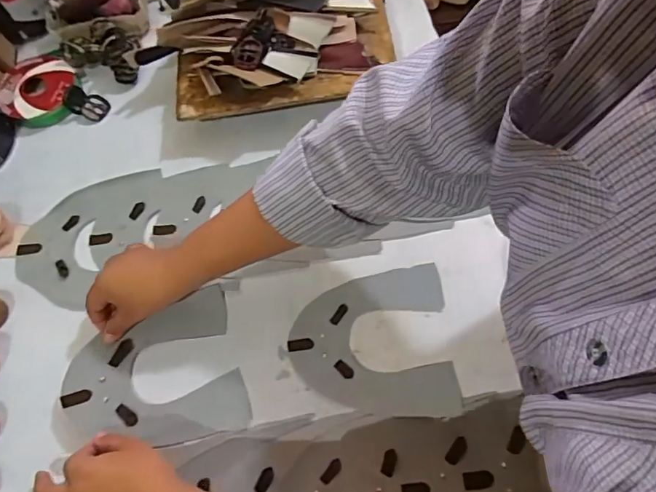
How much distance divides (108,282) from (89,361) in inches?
3.45

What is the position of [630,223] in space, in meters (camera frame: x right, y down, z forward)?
(0.134, -0.010, 0.210)

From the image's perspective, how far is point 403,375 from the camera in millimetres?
465

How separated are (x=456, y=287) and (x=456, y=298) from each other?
1.2cm

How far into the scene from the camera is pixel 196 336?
1.584 ft

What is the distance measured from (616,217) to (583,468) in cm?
11.3

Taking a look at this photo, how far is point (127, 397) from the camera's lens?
0.457m

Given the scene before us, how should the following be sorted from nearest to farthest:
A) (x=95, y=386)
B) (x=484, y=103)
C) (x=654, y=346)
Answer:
(x=654, y=346) → (x=484, y=103) → (x=95, y=386)

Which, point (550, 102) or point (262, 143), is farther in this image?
point (262, 143)

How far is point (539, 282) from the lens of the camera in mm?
273

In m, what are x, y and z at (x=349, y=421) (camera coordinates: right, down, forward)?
(0.020, 0.165, 0.448)

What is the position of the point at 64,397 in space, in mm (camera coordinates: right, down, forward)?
(-245, 140, 438)

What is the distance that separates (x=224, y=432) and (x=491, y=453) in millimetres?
246

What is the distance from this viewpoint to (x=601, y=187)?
0.702ft

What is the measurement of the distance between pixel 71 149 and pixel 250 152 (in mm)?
220

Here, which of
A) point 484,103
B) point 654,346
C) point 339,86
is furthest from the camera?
point 339,86

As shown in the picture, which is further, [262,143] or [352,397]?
[262,143]

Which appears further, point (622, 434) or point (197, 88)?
point (197, 88)

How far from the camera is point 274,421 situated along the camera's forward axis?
0.452 m

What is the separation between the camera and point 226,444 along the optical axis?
442 mm

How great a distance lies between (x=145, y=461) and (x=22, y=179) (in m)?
0.368

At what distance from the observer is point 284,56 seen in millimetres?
511

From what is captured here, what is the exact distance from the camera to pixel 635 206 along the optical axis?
20.4 cm
